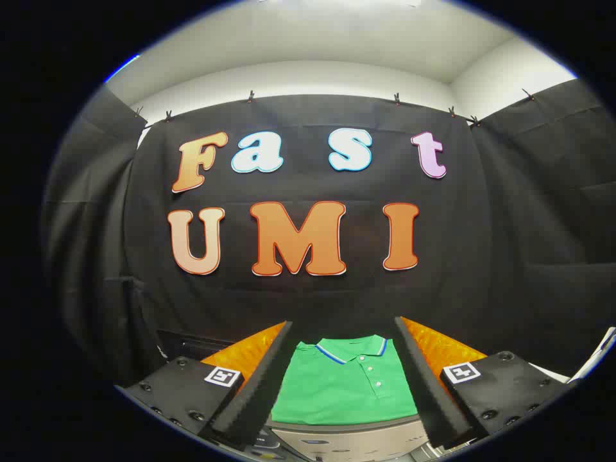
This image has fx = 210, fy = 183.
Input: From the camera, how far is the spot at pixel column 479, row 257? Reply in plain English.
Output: The photo places the spot at pixel column 479, row 257 at a depth of 0.782 m.
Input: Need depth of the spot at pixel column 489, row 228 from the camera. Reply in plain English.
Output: The scene depth at the spot at pixel column 489, row 228 is 0.792 m.
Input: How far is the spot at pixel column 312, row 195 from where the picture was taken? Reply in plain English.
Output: The z-distance from the camera to the spot at pixel column 312, row 195 is 0.846 m.
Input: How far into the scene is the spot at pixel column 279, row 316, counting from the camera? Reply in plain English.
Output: The z-distance from the camera to the spot at pixel column 279, row 316 is 0.812 m.
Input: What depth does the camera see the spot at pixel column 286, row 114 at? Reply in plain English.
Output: In camera coordinates, the spot at pixel column 286, row 114 has a depth of 0.891 m.
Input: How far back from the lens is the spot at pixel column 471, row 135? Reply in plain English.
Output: The z-distance from the camera to the spot at pixel column 471, row 135 is 0.851 m.
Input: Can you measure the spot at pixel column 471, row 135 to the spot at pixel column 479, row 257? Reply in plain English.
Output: Between the spot at pixel column 471, row 135 and the spot at pixel column 479, row 257, the distance is 0.888 m.
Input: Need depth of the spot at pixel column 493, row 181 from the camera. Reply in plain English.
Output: Relative to the camera, the spot at pixel column 493, row 181 sits at a depth of 0.747 m.
